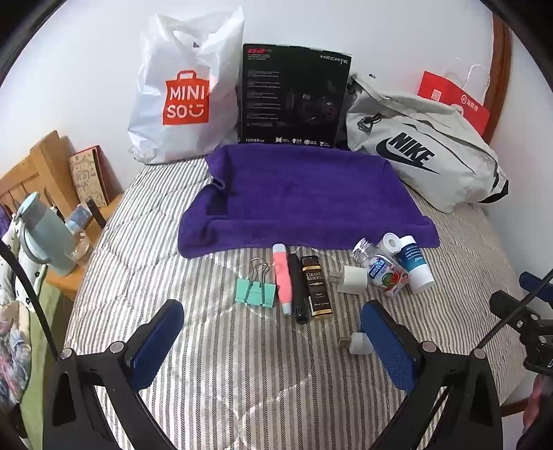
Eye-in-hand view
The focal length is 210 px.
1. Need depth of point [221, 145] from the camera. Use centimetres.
39.9 cm
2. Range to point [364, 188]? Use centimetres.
36.1 cm
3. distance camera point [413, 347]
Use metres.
0.062 m
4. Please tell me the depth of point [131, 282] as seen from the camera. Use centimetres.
22.6 cm
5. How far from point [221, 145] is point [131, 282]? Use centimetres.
31.3 cm
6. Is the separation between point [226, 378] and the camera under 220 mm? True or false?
true
